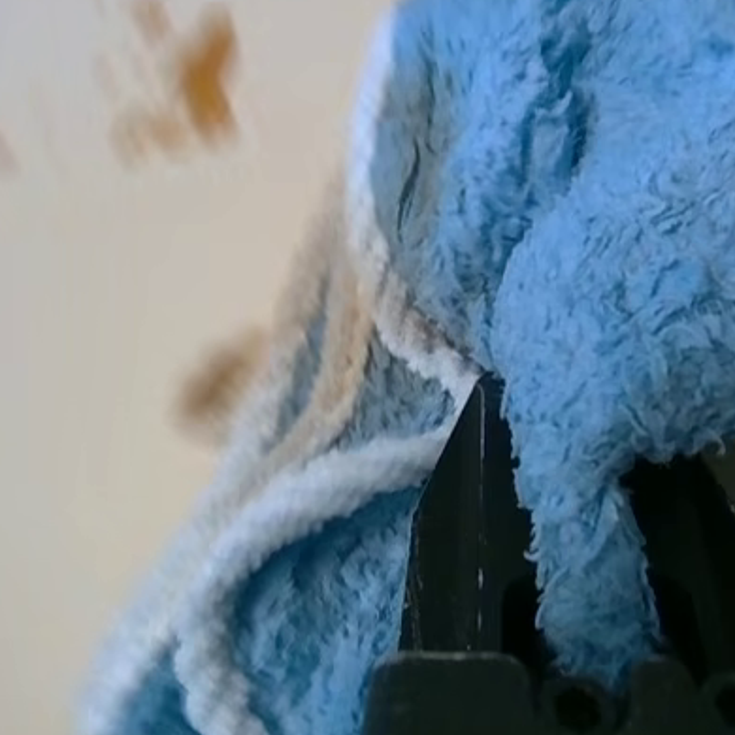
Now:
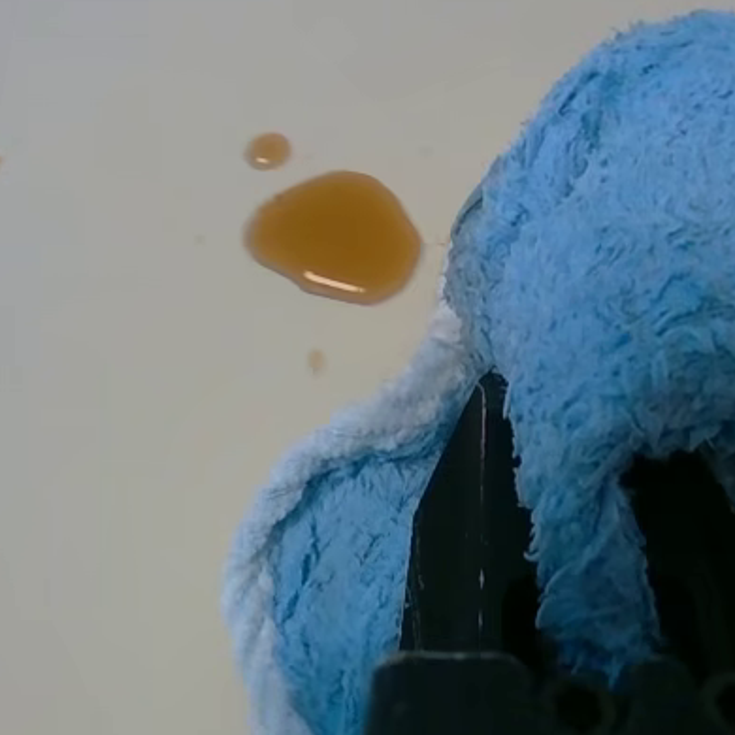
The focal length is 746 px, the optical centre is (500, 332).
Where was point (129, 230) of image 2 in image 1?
out of view
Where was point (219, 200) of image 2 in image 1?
out of view
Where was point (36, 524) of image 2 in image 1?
out of view
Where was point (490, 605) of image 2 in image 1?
on the gripper
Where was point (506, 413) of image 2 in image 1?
on the gripper
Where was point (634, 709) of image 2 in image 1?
on the gripper
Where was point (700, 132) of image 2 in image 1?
moved
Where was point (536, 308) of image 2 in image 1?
moved
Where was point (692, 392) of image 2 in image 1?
moved
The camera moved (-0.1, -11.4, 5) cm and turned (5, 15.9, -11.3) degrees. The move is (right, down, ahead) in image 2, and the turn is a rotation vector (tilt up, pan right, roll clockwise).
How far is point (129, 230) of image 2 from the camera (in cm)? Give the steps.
Same point in image 1: out of view, so can't triangulate
Depth ≈ 14.6 cm
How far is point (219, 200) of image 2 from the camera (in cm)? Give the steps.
Same point in image 1: out of view, so can't triangulate
Depth ≈ 14.8 cm
